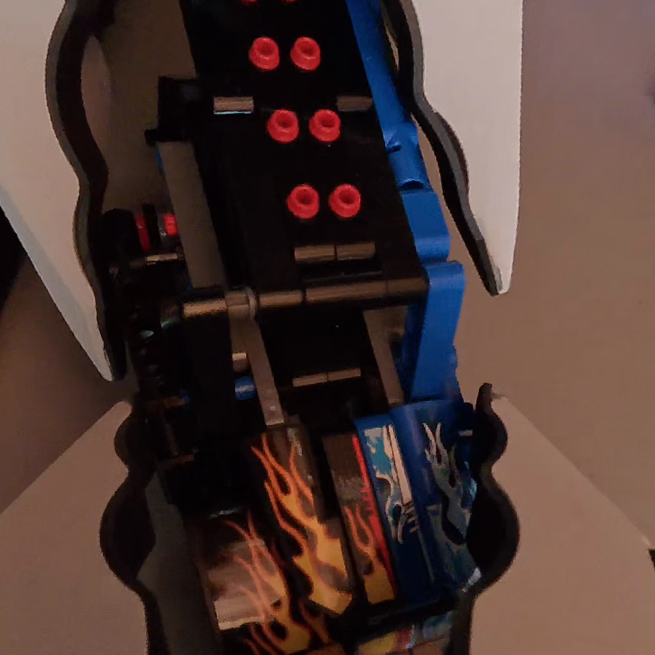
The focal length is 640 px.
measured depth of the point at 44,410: 7.1 in.
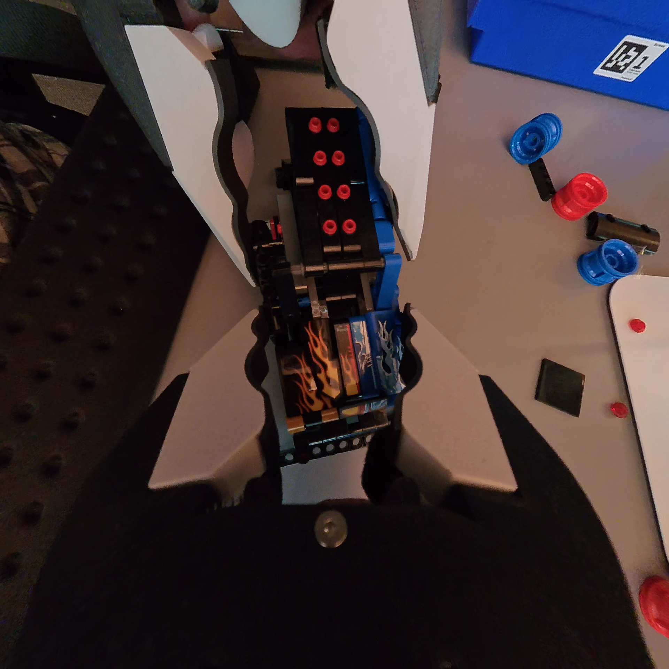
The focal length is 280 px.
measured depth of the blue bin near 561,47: 9.9 in.
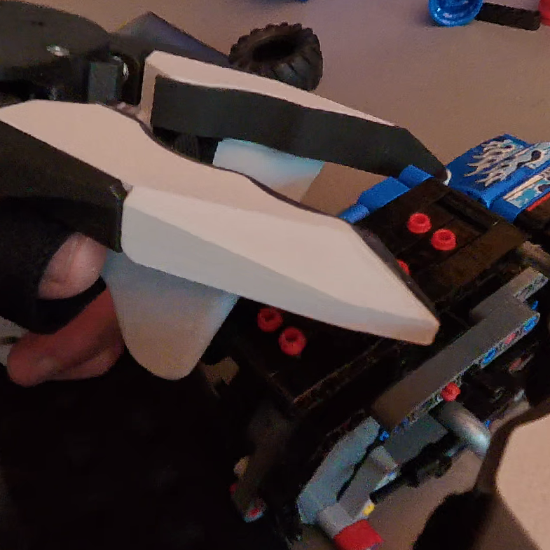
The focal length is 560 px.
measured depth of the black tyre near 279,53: 13.8 in.
